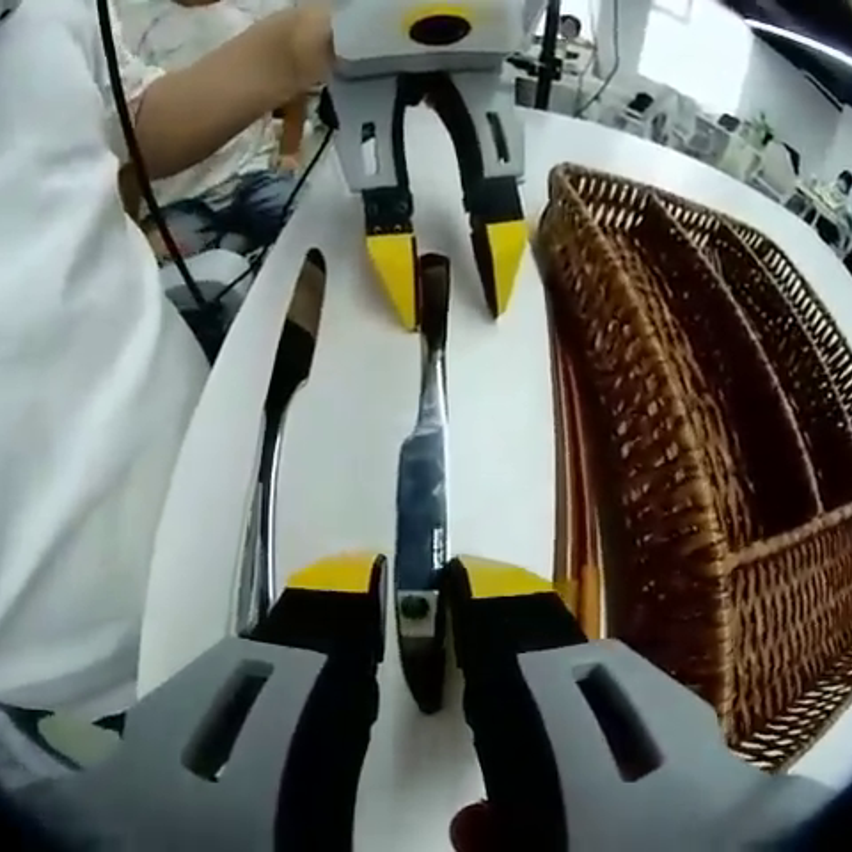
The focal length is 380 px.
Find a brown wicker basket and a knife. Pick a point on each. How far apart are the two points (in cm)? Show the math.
Brown wicker basket: pixel (703, 323), depth ~ 16.5 cm
Knife: pixel (419, 501), depth ~ 14.1 cm
Difference across the image ~ 18.8 cm
Depth difference = 16.5 - 14.1 = 2.4 cm
Total distance = sqrt(difference across the image**2 + depth difference**2) = sqrt(18.8**2 + 2.4**2) = 19.0 cm
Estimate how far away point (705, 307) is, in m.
0.163
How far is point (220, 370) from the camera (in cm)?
17.2
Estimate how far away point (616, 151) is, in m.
0.406
